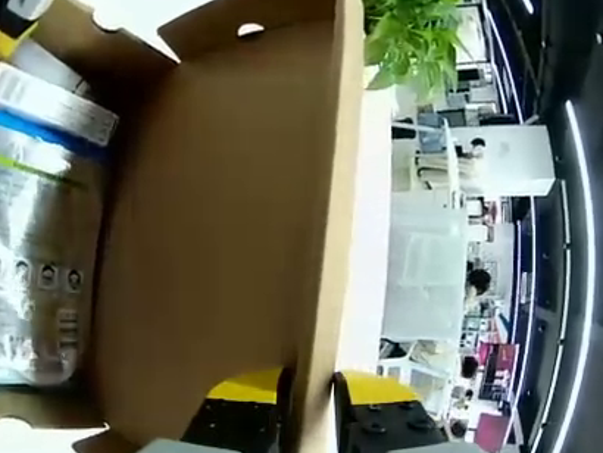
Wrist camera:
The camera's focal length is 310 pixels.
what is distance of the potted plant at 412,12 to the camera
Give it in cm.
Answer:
Approximately 43.3 cm
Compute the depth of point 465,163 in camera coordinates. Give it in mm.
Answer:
Approximately 4466 mm
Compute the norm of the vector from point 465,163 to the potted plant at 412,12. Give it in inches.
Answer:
Approximately 187.7 in
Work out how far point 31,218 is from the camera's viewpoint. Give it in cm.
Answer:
Approximately 15.5 cm
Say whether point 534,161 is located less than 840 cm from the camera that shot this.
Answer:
Yes
